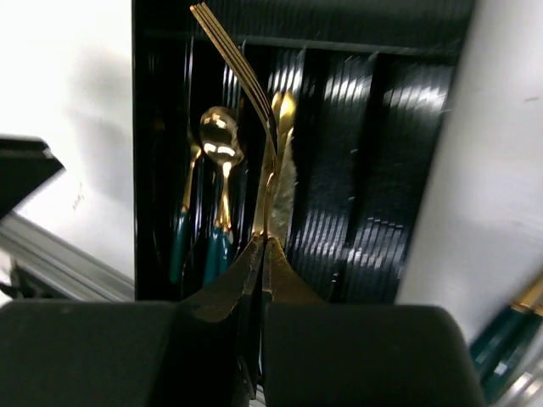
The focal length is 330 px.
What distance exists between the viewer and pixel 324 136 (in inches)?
9.29

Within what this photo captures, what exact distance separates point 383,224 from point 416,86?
0.09 metres

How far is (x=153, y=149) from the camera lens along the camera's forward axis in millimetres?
281

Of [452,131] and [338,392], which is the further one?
[452,131]

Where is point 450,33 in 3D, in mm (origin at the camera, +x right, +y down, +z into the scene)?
(101, -99, 193)

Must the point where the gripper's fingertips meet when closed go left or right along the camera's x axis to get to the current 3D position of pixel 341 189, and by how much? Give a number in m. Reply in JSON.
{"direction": "right", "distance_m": 0.051}

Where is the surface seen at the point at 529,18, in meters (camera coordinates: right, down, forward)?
(0.138, -0.101, 0.182)

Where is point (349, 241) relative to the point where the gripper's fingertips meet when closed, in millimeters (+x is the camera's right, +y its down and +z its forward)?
(58, 11, 101)

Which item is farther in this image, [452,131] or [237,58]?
[452,131]

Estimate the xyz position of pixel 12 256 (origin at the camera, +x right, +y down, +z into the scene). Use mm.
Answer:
(-395, 82, 487)

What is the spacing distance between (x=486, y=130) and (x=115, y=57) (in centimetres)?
32.2

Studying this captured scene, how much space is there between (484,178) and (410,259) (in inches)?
2.88

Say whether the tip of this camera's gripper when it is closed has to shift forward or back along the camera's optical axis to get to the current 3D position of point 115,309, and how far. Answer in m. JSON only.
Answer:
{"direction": "back", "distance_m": 0.116}

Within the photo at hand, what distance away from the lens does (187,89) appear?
0.904 ft

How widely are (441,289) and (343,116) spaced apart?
0.461 ft

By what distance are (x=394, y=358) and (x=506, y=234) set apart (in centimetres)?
22.4

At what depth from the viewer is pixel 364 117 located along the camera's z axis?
0.723 feet

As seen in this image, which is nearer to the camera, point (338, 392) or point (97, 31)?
point (338, 392)

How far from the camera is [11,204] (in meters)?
0.21

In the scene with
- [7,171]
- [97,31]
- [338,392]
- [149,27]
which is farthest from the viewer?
[97,31]

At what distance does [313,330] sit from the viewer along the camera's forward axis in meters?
0.03

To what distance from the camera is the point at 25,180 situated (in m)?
0.22

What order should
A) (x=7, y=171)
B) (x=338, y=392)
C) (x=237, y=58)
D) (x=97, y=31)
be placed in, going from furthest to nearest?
(x=97, y=31), (x=7, y=171), (x=237, y=58), (x=338, y=392)

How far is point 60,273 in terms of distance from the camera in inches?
17.50

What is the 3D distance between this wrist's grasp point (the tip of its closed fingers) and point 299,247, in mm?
122

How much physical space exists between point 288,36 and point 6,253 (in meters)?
0.53

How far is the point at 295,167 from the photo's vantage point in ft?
0.82
